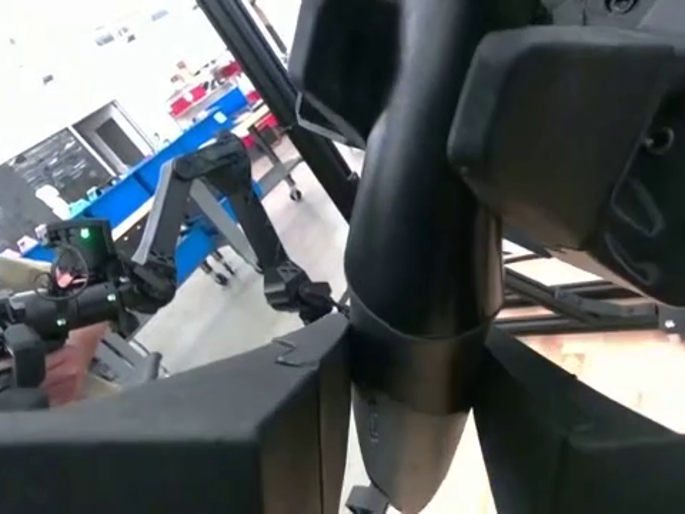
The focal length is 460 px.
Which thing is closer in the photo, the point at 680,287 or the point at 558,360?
the point at 680,287

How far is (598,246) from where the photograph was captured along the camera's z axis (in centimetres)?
8.6

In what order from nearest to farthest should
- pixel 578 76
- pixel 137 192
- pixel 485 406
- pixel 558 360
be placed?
1. pixel 578 76
2. pixel 485 406
3. pixel 558 360
4. pixel 137 192

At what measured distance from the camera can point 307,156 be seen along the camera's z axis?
22.54 inches

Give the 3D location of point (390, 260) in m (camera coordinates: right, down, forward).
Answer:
(0.008, 0.001, 0.078)

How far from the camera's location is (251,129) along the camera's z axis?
4.213 metres

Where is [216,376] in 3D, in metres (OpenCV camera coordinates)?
(-0.016, 0.016, 0.062)

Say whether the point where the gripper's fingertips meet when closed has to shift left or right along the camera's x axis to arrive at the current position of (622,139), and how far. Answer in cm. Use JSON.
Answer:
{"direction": "right", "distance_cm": 3.0}

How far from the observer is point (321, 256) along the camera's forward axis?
3.421 metres

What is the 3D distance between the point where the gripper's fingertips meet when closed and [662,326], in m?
0.501

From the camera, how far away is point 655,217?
9.1 cm

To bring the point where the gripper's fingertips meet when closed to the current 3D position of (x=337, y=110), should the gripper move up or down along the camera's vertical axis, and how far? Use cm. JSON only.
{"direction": "up", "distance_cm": 4.4}

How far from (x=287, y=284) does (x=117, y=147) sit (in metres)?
4.073

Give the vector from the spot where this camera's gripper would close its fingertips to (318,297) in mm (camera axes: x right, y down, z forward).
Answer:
(-58, 54, 733)

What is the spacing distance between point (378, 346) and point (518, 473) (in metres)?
0.031

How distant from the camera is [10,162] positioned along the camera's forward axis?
12.472 feet

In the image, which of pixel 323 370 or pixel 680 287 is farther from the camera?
pixel 680 287

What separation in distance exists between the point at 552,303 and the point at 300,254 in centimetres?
315.1

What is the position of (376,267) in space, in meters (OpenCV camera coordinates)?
(0.006, 0.002, 0.080)

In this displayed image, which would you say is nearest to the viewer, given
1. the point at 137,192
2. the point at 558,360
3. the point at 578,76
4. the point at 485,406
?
the point at 578,76

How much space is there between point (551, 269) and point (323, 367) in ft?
2.216

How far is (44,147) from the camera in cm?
390.9

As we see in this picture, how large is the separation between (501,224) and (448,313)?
18 mm

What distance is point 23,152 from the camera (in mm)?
3852

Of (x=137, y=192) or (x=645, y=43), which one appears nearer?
(x=645, y=43)

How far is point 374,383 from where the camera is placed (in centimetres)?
9.1

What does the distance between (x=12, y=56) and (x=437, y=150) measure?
4.865 metres
